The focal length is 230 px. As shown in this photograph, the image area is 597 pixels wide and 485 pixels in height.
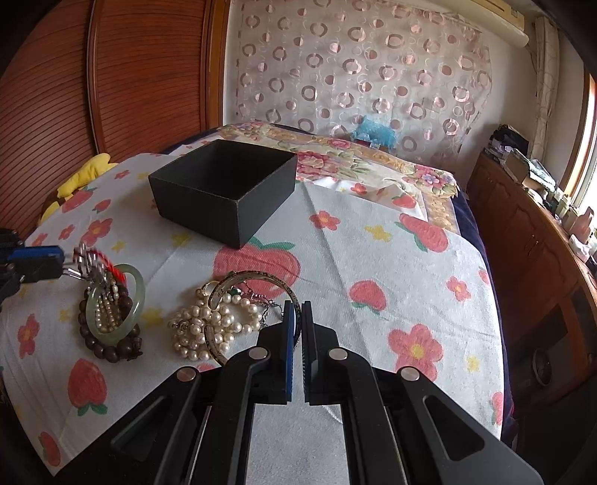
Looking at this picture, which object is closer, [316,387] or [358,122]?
[316,387]

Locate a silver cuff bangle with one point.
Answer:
(236, 280)

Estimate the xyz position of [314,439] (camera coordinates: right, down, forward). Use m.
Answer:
(0.011, 0.119, 0.109)

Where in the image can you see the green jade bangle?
(115,304)

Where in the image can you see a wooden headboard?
[141,75]

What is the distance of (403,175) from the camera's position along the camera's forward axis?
1.075m

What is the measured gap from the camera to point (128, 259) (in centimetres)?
19.2

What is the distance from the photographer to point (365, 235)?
25.4 centimetres

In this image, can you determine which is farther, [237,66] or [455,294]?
[237,66]

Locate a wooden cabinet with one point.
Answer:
[533,238]

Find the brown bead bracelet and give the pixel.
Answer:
(108, 349)

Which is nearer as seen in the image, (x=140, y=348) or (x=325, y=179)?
(x=140, y=348)

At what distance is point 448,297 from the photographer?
0.652 ft

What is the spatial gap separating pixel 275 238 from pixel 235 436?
0.201 meters

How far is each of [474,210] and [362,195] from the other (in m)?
1.359

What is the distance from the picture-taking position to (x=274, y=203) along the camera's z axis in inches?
9.99

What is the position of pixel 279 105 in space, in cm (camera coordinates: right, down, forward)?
(-16.5, -134.6, 181.4)

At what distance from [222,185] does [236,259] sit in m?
0.142

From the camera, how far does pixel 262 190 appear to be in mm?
210

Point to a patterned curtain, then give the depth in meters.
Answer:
[355,63], 1.364 meters

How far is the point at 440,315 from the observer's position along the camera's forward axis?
7.20 inches

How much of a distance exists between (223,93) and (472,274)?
2.484 meters

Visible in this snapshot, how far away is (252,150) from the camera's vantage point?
0.895ft
